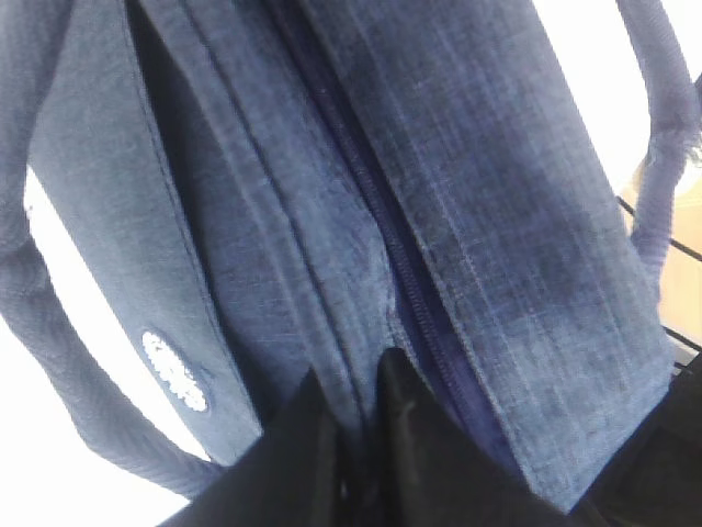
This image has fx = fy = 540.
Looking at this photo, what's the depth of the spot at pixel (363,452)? 0.093 meters.
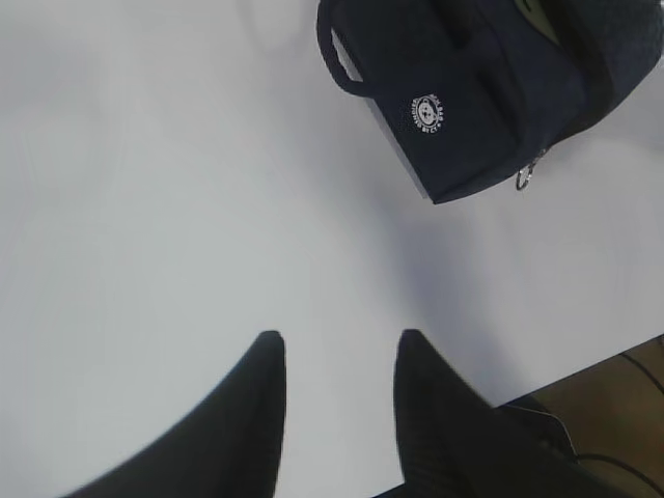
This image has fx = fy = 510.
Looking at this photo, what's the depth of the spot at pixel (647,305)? 0.500 meters.
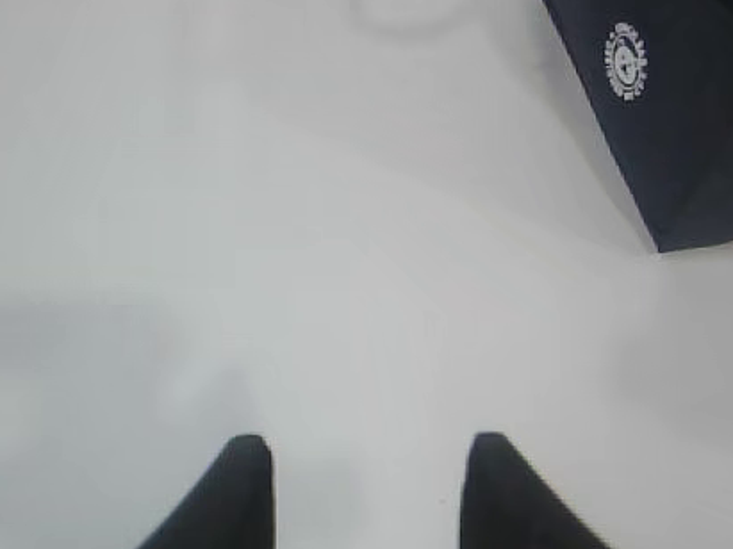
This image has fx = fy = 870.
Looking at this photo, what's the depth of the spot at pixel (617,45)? 0.375 meters.
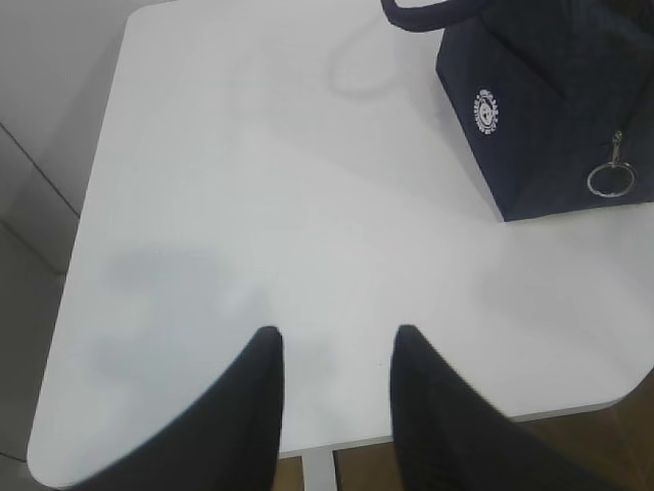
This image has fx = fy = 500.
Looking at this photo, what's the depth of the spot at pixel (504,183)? 0.372 meters.
